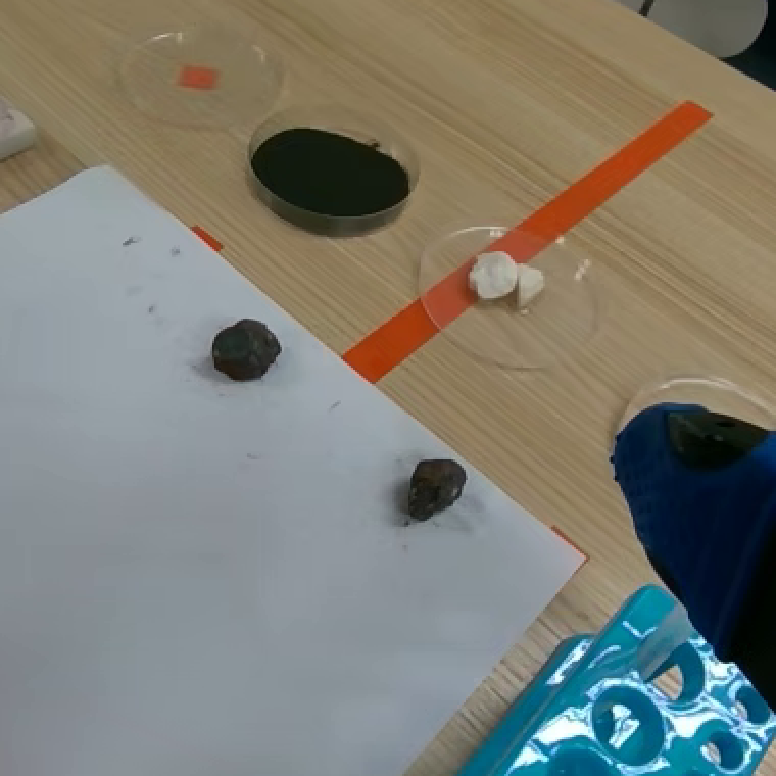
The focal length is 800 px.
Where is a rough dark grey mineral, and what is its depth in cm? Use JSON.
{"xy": [248, 348], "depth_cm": 32.4}
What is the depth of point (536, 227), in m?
0.412
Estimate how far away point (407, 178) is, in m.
0.418
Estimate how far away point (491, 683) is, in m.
0.278
